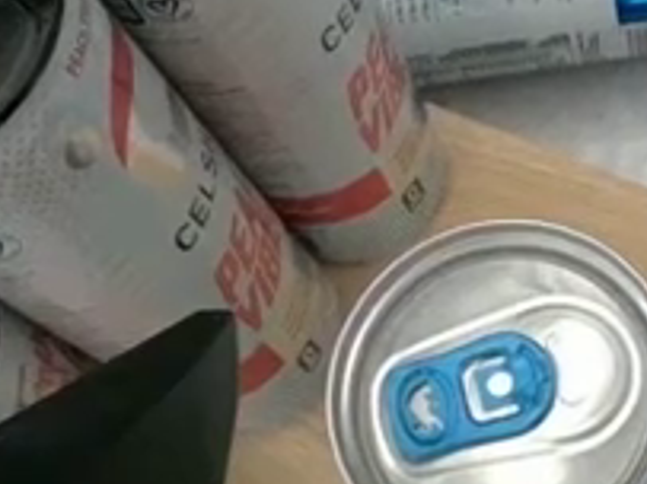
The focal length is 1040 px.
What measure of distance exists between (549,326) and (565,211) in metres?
0.158

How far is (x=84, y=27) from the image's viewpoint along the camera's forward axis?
182mm

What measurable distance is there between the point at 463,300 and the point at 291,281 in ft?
0.381

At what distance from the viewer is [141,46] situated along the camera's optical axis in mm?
217

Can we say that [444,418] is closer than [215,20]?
Yes

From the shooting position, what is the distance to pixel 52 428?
0.260ft

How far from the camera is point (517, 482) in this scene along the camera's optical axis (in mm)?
140

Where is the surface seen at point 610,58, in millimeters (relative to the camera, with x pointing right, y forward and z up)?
(101, 350, 64)

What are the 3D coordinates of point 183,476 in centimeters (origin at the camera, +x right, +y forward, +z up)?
(-1.2, 9.1, -2.0)

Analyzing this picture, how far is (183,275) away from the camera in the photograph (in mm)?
223

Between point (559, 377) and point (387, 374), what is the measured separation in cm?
2.5

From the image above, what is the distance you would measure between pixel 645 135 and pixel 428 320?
0.227 meters

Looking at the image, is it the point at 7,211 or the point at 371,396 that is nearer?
the point at 371,396

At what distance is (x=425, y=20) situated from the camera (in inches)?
13.69

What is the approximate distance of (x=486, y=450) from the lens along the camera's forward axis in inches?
5.68

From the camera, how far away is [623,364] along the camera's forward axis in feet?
0.464

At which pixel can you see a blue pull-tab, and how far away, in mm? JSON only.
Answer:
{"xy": [508, 425], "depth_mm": 143}

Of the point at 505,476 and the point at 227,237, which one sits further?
the point at 227,237
